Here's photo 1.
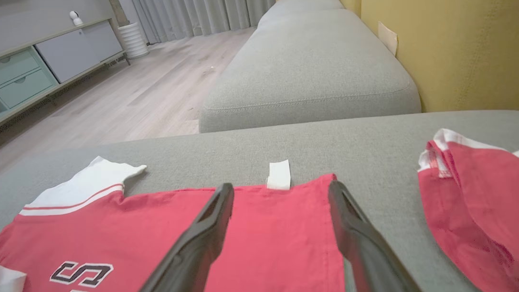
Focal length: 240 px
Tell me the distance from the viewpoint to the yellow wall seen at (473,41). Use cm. 39.3cm
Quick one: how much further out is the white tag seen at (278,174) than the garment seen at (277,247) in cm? 7.9cm
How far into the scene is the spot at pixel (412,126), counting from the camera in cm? 33.4cm
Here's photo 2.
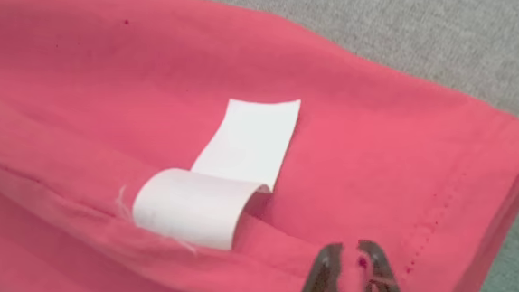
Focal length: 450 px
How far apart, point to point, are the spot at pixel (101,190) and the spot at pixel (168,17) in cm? 7.2cm
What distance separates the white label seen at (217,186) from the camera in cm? 12.2cm
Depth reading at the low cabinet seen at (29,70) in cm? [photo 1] 188.6cm
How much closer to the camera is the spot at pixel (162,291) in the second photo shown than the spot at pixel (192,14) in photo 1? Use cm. 345.1cm
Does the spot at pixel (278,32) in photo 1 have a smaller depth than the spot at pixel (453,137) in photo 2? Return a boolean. False
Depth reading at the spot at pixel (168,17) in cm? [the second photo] 17.2cm
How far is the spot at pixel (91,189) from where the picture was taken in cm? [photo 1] 34.2cm
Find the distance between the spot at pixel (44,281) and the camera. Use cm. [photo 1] 22.9cm
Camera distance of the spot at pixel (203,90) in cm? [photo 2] 16.8cm
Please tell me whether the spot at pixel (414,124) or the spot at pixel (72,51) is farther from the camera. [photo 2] The spot at pixel (72,51)
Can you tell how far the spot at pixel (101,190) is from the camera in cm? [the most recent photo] 12.8cm
